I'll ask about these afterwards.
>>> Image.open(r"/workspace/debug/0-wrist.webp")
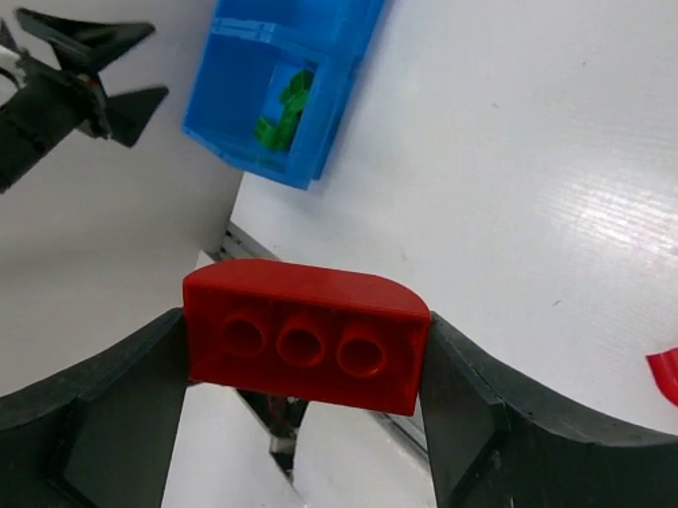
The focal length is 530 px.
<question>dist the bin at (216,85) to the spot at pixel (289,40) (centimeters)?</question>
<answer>21.6 centimetres</answer>
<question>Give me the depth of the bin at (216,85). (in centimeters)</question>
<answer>73.6 centimetres</answer>
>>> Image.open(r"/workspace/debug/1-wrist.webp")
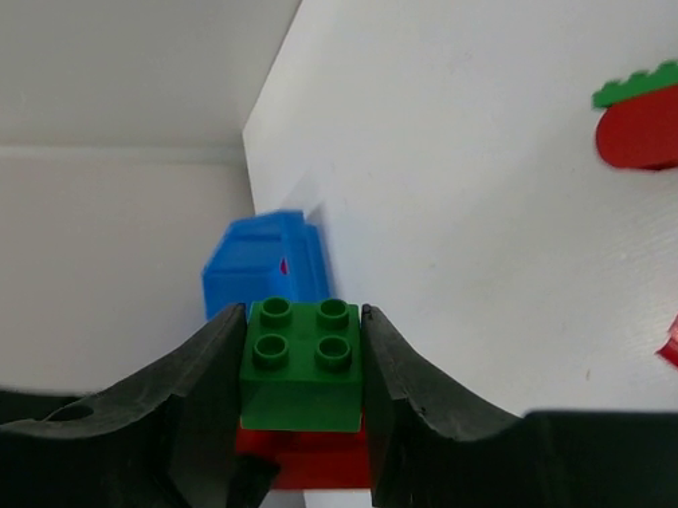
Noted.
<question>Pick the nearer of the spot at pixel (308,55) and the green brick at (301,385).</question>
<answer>the green brick at (301,385)</answer>
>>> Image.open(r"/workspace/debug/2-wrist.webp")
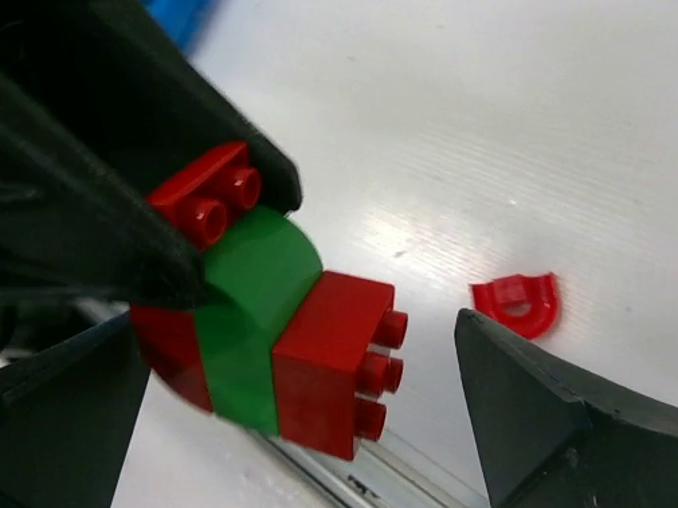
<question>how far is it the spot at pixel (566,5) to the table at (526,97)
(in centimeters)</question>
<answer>6.9 centimetres</answer>
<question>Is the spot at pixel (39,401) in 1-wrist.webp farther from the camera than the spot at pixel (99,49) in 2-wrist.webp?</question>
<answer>yes</answer>
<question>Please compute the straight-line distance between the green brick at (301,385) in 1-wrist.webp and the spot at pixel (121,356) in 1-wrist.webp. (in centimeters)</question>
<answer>76.4 centimetres</answer>
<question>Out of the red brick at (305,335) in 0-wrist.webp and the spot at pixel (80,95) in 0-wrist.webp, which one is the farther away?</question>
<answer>the spot at pixel (80,95) in 0-wrist.webp</answer>
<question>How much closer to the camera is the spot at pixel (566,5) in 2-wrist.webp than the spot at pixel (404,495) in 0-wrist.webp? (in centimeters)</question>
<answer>10.3 centimetres</answer>
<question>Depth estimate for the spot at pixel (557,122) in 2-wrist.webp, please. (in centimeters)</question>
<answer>34.0 centimetres</answer>
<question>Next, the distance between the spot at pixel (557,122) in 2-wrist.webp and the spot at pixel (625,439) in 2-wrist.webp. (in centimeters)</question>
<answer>31.1 centimetres</answer>
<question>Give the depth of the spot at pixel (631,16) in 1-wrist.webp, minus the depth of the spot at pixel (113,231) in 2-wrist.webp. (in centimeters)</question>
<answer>22.2 centimetres</answer>
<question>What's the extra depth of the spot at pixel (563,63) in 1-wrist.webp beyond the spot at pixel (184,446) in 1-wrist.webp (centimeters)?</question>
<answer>28.0 centimetres</answer>
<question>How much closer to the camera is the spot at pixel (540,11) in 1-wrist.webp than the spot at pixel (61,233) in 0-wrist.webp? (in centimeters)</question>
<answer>37.3 centimetres</answer>
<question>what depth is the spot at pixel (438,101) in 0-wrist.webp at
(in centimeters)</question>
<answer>50.4 centimetres</answer>
